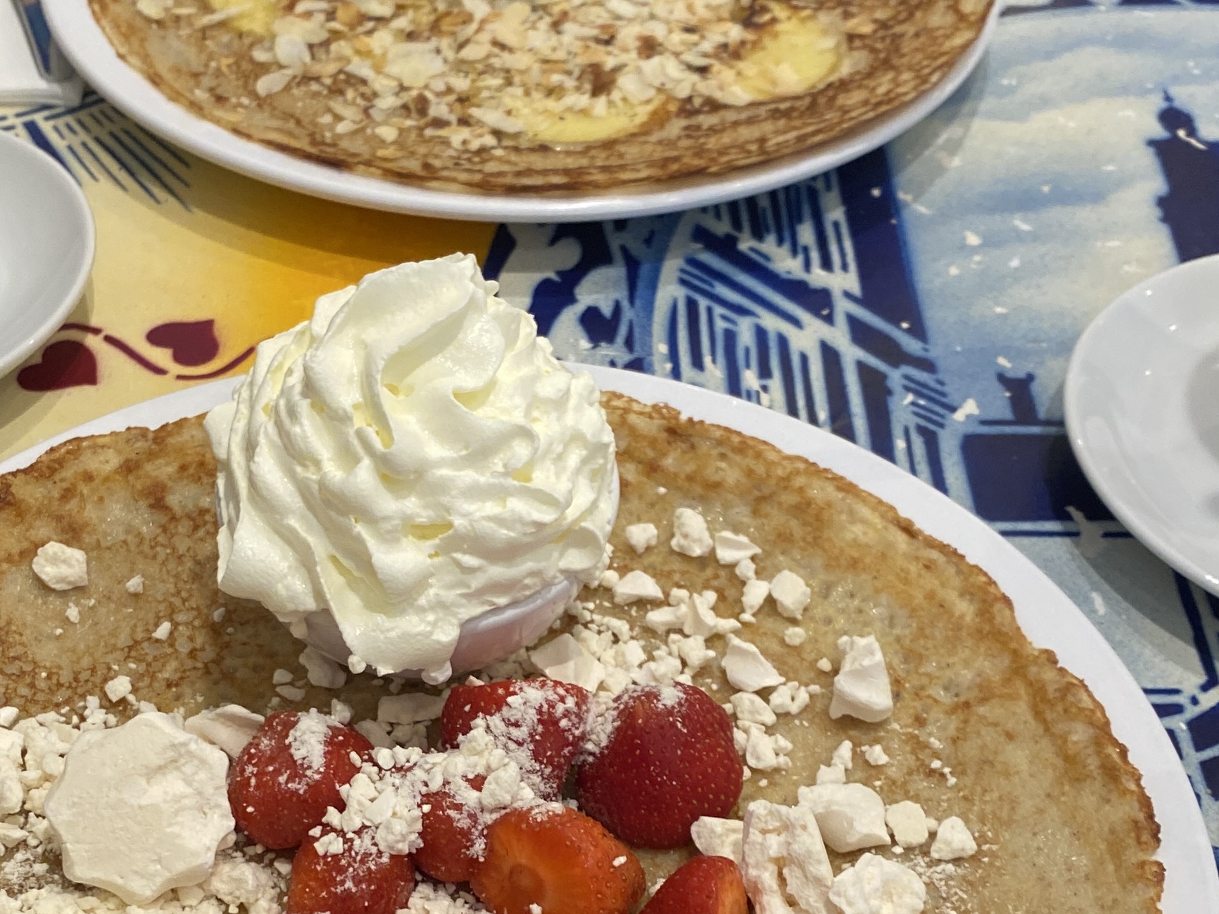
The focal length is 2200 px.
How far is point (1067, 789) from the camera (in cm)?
49.1
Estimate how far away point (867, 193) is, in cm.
64.5
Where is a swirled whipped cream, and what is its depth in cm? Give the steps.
Location: (410, 465)
Opposite edges: (219, 574), (585, 376)
Size in pixels = √((585 - 219)² + (574 - 376)²) = 416 px
Physical size ≈ 9.3 cm
Distance = focal length × physical size / size in pixels = 2200 × 9.3 / 416 = 49.2 cm
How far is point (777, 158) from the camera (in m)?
0.61
